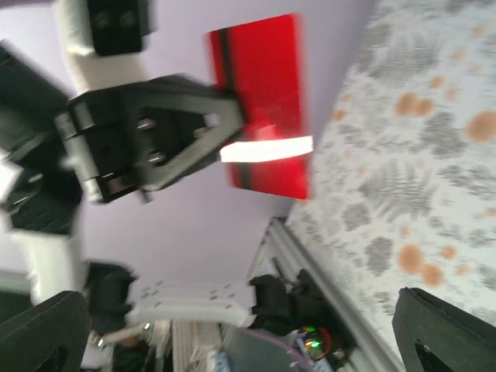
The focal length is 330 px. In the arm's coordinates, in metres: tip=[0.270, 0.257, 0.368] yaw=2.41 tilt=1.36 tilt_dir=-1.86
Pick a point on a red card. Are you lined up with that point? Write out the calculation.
Red card: at (263, 93)
Going straight down, the gripper lands: right of the image
Error right in the image ~ 0.001 m
Error up in the image ~ 0.102 m
Image right, in the arm's axes = (cos(yaw), sin(yaw)) = (cos(2.41), sin(2.41)) = (-0.744, 0.668)
Image up, in the arm's axes = (-sin(yaw), cos(yaw)) = (-0.668, -0.744)
Move = error right * image right + error up * image up = 0.001 * (-0.744, 0.668) + 0.102 * (-0.668, -0.744) = (-0.069, -0.075) m
Goal = tip + move = (0.270, 0.257) + (-0.069, -0.075) = (0.201, 0.182) m
Length of the move = sqrt((-0.069)**2 + (-0.075)**2) = 0.102 m
Lined up (within 0.02 m)? 0.102 >= 0.02, so no
